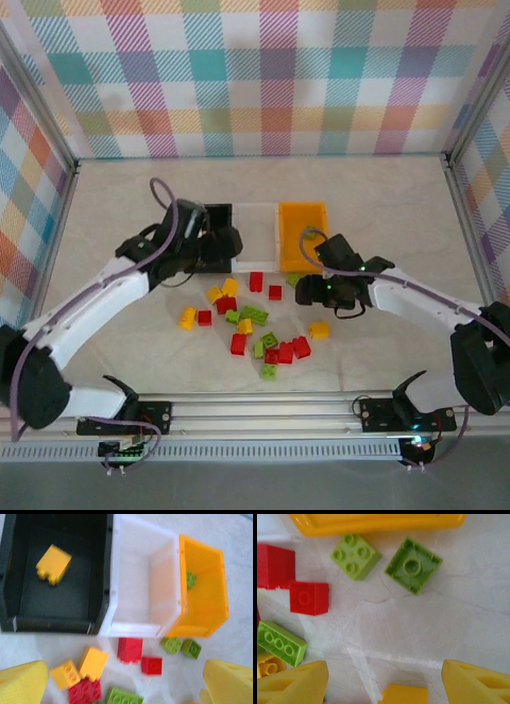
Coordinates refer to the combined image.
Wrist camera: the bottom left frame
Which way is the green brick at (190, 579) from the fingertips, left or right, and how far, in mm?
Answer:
right: 149 millimeters
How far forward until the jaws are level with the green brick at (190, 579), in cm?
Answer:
27.0 centimeters
